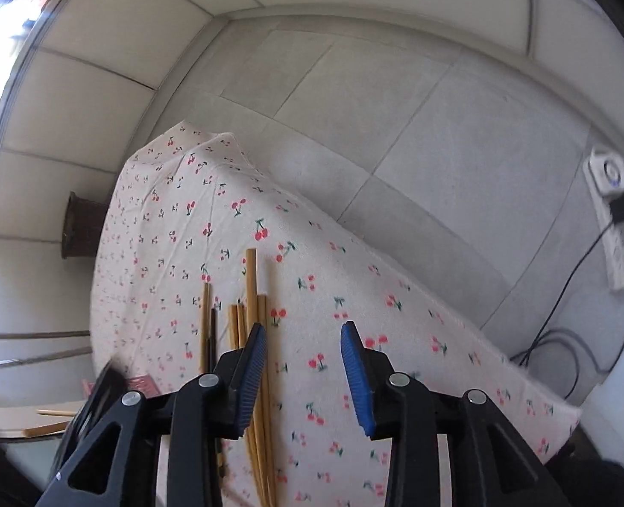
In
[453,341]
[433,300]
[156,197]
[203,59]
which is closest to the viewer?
[453,341]

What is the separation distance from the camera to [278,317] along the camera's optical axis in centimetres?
18.4

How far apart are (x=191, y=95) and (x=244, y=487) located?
1113 millimetres

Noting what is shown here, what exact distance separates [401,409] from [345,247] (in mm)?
140

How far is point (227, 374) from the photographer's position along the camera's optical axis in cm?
8.0

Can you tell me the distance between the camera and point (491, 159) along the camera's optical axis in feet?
1.086

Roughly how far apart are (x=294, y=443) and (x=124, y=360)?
34.0cm

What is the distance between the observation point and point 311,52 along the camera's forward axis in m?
0.530

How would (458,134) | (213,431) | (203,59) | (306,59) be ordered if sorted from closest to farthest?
(213,431), (458,134), (306,59), (203,59)

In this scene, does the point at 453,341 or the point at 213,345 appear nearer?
the point at 453,341

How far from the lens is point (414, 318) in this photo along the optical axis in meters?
0.148

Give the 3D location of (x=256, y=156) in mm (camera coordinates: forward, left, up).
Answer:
(574, 126, 225)

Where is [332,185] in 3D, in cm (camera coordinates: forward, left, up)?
(47.1, -3.7, 12.4)

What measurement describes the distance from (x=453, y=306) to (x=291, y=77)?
617 millimetres

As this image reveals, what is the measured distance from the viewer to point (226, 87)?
68.3 centimetres

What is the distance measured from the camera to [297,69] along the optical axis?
545 mm

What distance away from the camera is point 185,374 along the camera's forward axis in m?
0.238

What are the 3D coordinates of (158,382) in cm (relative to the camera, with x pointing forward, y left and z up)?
(27.1, 20.0, -16.6)

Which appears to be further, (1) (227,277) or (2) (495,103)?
(2) (495,103)

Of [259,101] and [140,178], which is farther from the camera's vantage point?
[259,101]

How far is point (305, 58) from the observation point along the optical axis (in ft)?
1.761

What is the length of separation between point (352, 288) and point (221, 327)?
0.124 meters

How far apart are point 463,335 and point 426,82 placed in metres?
0.464
